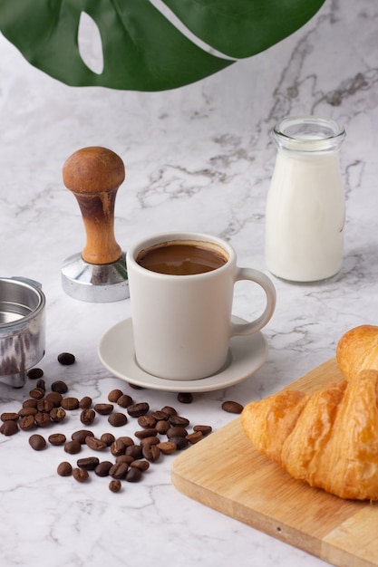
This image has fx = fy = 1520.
Okay, and how long is the white saucer? Report lengths in mm. Just the number.
=> 112
The espresso tamper — how long is it? Report lengths in mm. Just the number.
=> 121
width of the cup handle @ (269, 302)? Report lengths in mm. Just the number.
=> 32
How far does the camera sit from the glass milk bottle? Report lengths in mm. Just the number.
=> 1173
Give me the width of the glass milk bottle, please. Report lengths in mm. Just the number.
=> 59
How far should the jaws open to grab the white coffee cup? Report lengths in mm. Just the number.
=> 88
Length of the glass milk bottle? Report lengths in mm. Just the number.
=> 128
